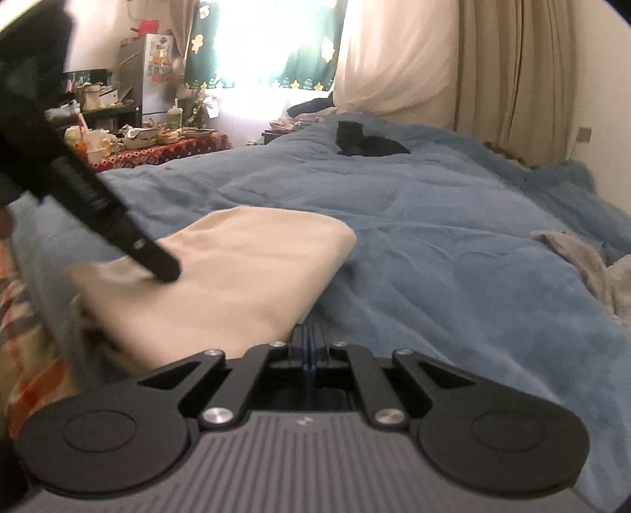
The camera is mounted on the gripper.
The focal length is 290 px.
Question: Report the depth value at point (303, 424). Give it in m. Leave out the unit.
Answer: 0.052

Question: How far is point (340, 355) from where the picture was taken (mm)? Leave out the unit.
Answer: 98

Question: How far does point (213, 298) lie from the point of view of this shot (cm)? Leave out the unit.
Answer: 15.3

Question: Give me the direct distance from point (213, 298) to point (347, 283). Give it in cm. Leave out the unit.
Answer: 10.4

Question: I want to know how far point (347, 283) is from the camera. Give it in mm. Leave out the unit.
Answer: 218

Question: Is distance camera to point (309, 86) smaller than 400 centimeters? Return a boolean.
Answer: true

